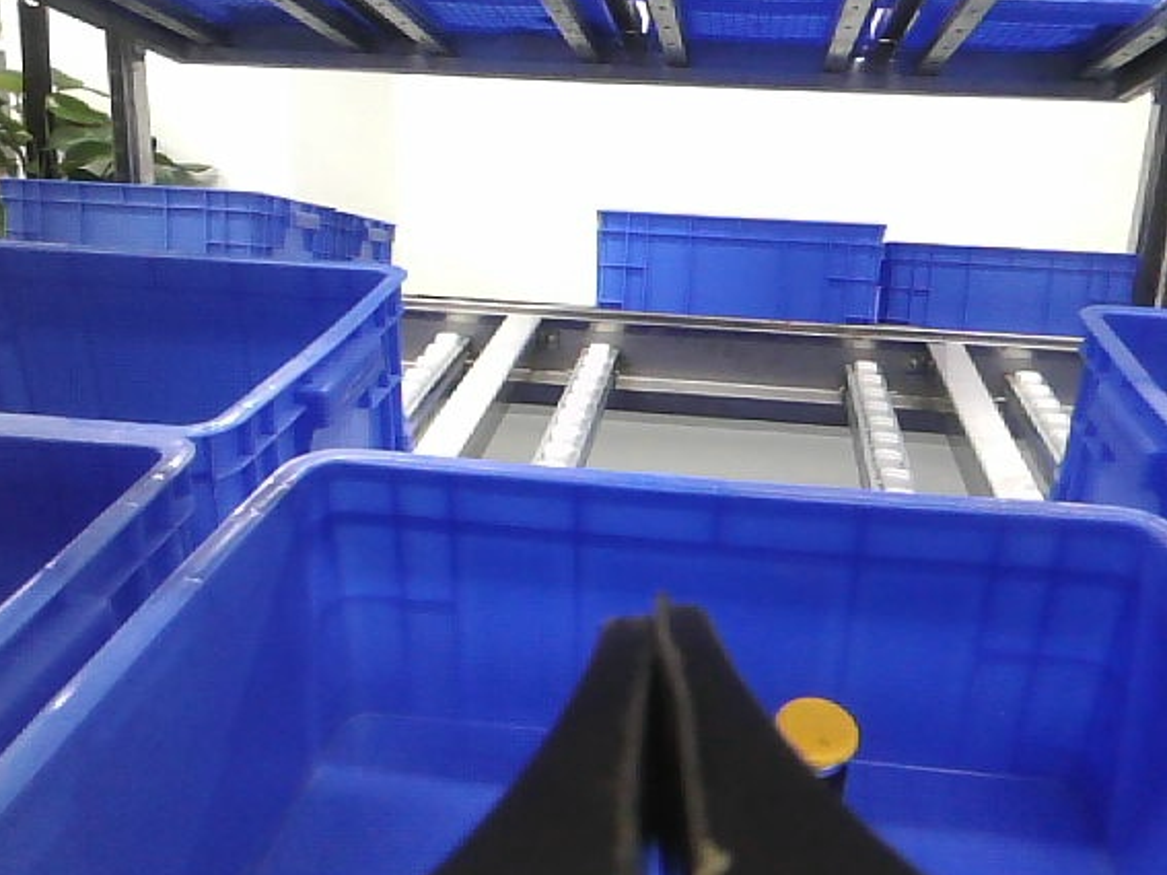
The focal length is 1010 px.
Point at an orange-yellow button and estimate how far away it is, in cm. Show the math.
Position in the image: (818, 727)
Endpoints: (790, 700), (851, 761)
Span in pixels = sqrt((851 - 790)^2 + (761 - 700)^2) = 86 px
True span ≈ 3.8 cm
Distance from the camera = focal length * true span / span in pixels = 1010 * 3.8 / 86 = 44.6 cm
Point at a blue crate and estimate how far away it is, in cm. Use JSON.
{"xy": [501, 538], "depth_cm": 51.5}
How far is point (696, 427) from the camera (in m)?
1.15
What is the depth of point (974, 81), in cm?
200.1
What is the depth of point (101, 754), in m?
0.35
